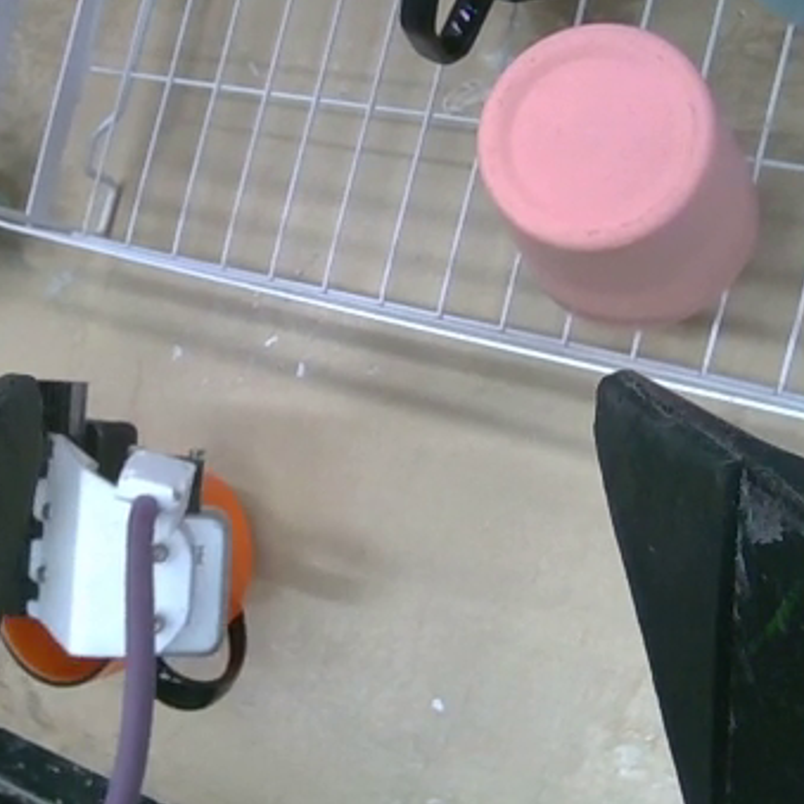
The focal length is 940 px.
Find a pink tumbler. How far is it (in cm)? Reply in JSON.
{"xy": [610, 164], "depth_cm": 23.9}
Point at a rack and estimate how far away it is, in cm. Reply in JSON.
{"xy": [169, 62], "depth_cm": 50.3}
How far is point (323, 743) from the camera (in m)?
0.44
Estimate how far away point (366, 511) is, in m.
0.44
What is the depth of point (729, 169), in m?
0.26
